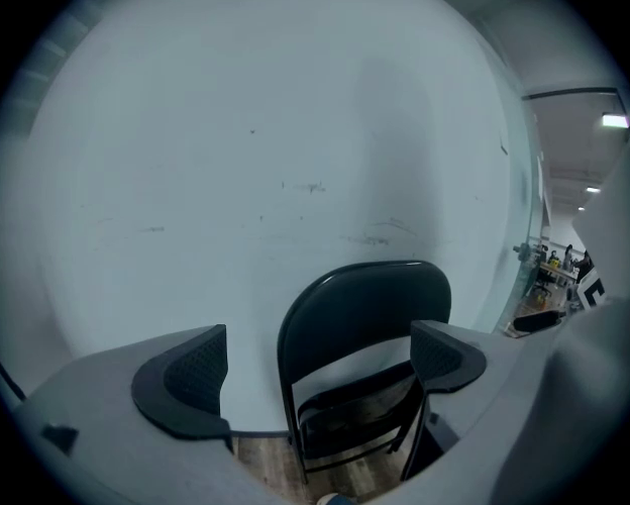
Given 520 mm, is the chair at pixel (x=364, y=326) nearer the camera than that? yes
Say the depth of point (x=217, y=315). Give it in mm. roughly 248 mm
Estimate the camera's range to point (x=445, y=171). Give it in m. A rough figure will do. roughly 0.26 m
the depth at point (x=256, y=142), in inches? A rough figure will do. roughly 8 in
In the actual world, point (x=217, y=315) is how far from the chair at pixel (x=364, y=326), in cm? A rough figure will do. roughly 28 cm
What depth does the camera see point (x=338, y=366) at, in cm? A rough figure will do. roughly 34 cm
